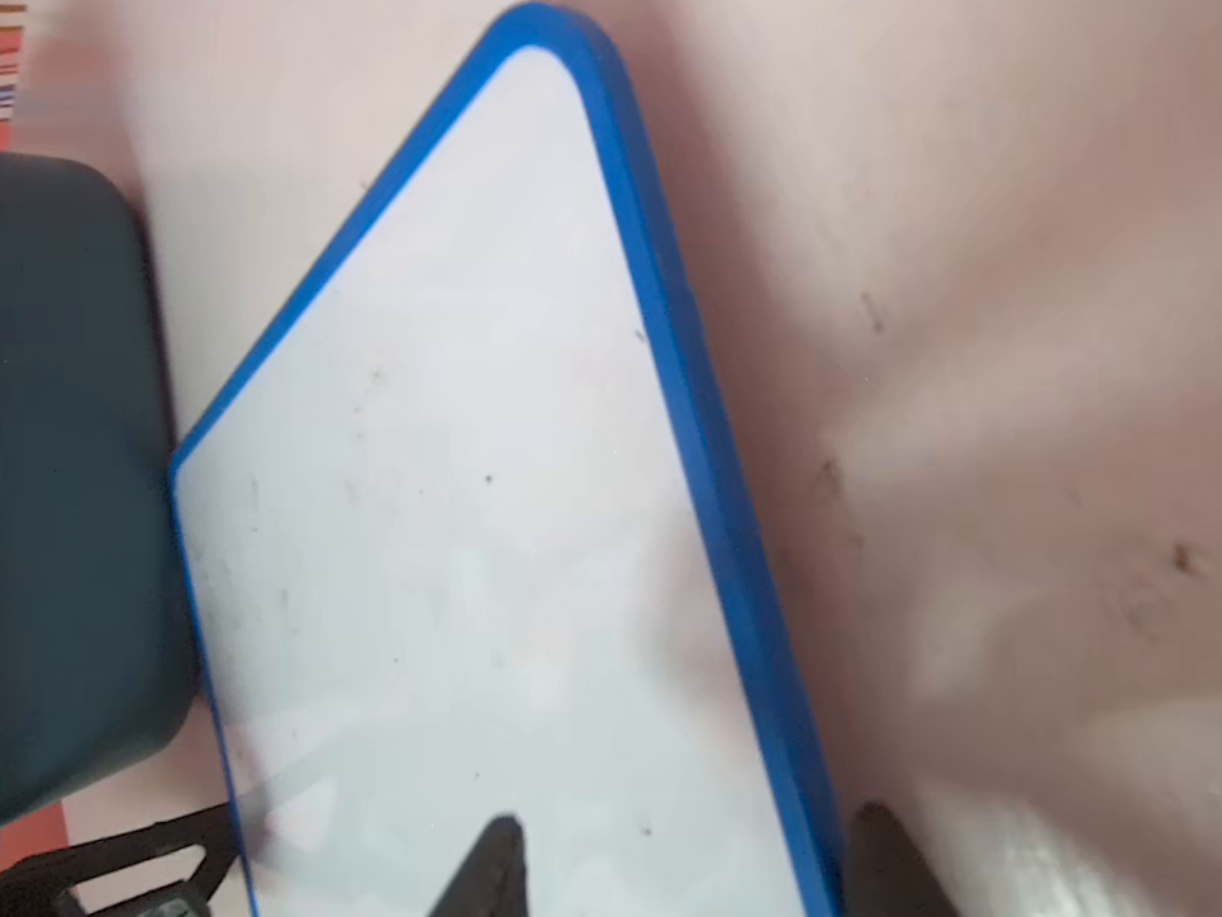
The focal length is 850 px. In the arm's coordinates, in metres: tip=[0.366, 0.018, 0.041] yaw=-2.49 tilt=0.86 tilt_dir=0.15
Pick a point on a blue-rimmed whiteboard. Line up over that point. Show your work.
Blue-rimmed whiteboard: at (493, 626)
Spot straight below the gripper: (797, 800)
Error right in the image ≈ -0.072 m
Error up in the image ≈ 0.001 m
Image right, in the arm's axes = (cos(yaw), sin(yaw)) = (cos(-2.49), sin(-2.49)) = (-0.795, -0.606)
Image up, in the arm's axes = (-sin(yaw), cos(yaw)) = (0.606, -0.795)
Move = error right × image right + error up × image up = -0.072 × (-0.795, -0.606) + 0.001 × (0.606, -0.795) = (0.058, 0.043) m
Goal = tip + move = (0.366, 0.018) + (0.058, 0.043) = (0.424, 0.061) m
Distance to move = √(0.058² + 0.043²) = 0.072 m
Lined up before moving (within 0.02 m)? 0.072 ≥ 0.02, so no
